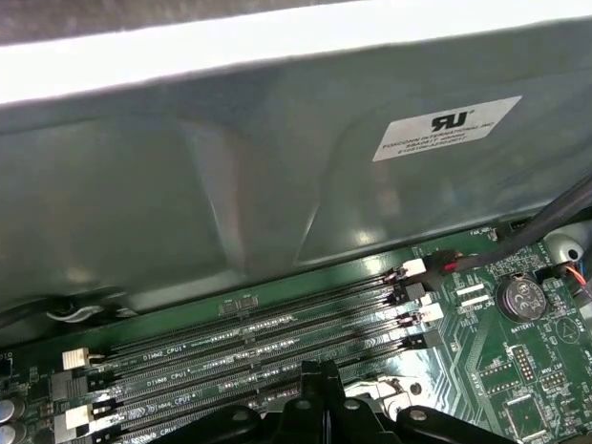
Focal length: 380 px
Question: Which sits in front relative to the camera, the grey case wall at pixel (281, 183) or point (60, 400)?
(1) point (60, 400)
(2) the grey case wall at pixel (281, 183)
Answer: (2)

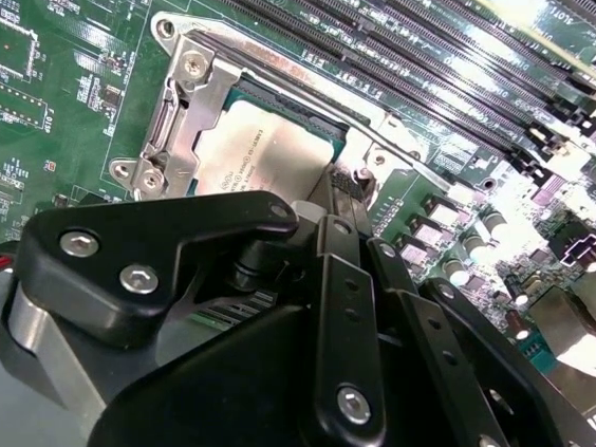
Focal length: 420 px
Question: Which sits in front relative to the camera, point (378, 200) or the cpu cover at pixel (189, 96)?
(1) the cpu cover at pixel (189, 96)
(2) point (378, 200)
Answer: (1)

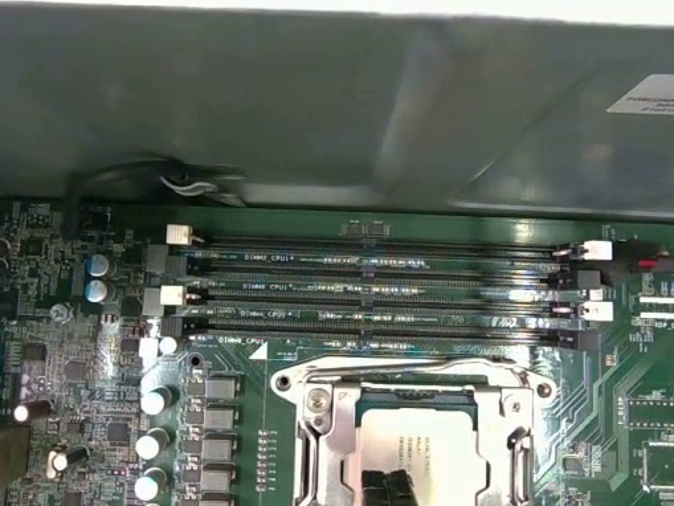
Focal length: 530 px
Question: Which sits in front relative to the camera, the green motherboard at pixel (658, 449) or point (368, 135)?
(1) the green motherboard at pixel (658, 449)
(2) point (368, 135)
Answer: (2)

